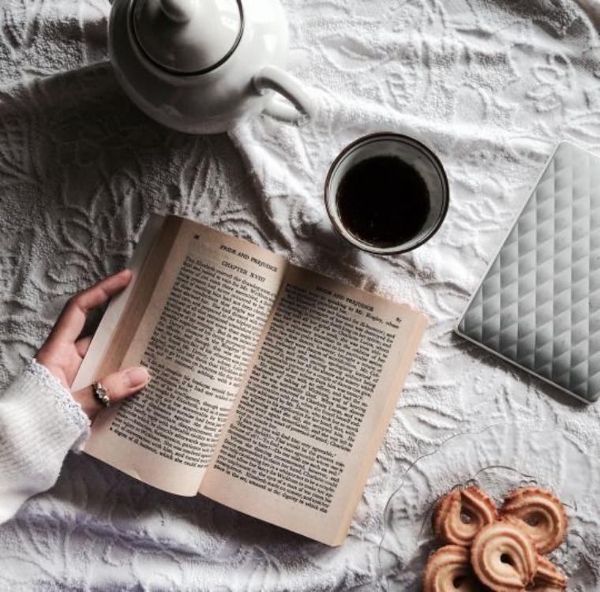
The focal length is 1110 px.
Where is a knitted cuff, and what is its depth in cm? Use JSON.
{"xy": [62, 401], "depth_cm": 76.1}
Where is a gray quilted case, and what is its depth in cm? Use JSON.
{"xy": [549, 282], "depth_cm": 79.9}
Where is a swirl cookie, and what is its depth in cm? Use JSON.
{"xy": [538, 516], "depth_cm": 77.6}
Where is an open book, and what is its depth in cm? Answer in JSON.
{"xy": [249, 379], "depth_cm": 79.5}
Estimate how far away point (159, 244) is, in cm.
79.0
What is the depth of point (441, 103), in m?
0.808
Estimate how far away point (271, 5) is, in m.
0.698
